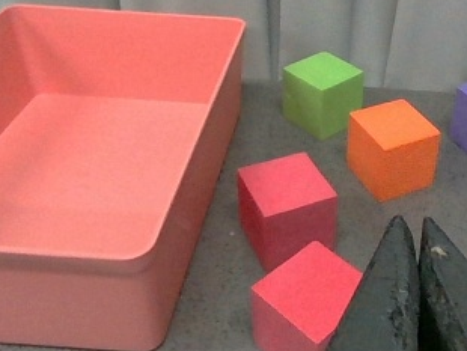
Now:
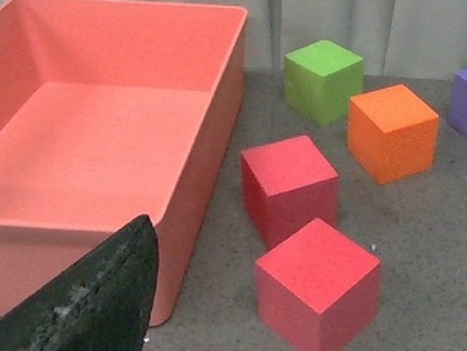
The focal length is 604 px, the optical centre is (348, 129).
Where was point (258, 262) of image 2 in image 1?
[254, 288]
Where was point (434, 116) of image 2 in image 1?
[435, 133]
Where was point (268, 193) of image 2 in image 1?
[265, 214]
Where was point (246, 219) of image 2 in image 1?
[242, 237]
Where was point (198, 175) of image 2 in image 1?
[192, 194]
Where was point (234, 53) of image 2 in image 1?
[232, 65]
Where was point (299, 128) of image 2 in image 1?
[297, 142]
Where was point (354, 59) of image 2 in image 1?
[354, 72]
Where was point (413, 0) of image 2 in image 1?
[414, 12]
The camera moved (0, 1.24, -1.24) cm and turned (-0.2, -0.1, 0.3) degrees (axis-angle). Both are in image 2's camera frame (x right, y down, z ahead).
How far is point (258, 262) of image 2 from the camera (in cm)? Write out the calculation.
Match in image 1: (254, 288)
Lens distortion: small
Without the rotation = (254, 288) rotated by (0.2, 0.1, -0.3) degrees = (256, 286)
Parallax in y = 286 - 262 = 24 px
Pixels from centre = 286 - 129 = 157 px
Depth = (focal length * move down - pixels from centre * move ahead) / parallax = (604 * 1.24 - 157 * (-1.24)) / 24 = (748.96 - (-194.68)) / 24 = 943.64 / 24 = 39.3 cm
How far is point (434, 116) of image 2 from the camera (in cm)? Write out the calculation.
Match in image 1: (435, 133)
Lens distortion: small
Without the rotation = (435, 133) rotated by (0.2, 0.1, -0.3) degrees = (436, 130)
Parallax in y = 130 - 116 = 14 px
Pixels from centre = 130 - 129 = 1 px
Depth = (focal length * move down - pixels from centre * move ahead) / parallax = (604 * 1.24 - 1 * (-1.24)) / 14 = (748.96 - (-1.24)) / 14 = 750.2 / 14 = 53.6 cm
